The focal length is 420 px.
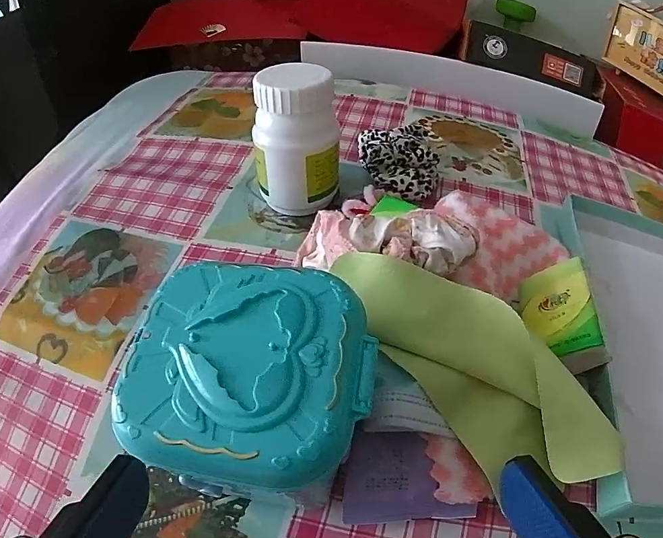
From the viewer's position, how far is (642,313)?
23.7 cm

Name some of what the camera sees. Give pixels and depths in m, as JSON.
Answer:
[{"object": "pale ruffled scrunchie", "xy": [426, 239], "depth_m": 0.188}, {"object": "leopard scrunchie", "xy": [399, 158], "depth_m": 0.300}, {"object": "green cloth", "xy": [466, 363], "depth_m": 0.161}, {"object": "teal case", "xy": [241, 376], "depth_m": 0.118}, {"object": "white bottle", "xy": [296, 141], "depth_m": 0.251}, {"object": "tissue pack", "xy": [564, 313], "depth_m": 0.196}]

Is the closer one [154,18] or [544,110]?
[544,110]

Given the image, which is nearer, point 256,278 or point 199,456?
point 199,456

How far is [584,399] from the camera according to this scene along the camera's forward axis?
14.3 cm

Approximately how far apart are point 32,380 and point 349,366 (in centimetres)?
20.9

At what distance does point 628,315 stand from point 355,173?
0.778ft

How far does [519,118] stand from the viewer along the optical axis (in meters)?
0.416

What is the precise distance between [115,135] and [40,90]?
1.335ft

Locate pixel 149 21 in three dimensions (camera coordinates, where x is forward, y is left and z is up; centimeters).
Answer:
(57.3, 30.3, 44.5)

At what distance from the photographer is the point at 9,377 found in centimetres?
20.2

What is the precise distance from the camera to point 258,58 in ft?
2.111

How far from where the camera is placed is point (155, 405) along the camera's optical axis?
114 millimetres

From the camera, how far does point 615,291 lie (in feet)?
0.821

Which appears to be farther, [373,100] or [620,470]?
[373,100]

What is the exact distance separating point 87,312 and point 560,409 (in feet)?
0.885

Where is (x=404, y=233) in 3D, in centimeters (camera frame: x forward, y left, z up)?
(19.5, -3.4, 1.7)

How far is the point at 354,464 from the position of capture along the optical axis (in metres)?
0.163
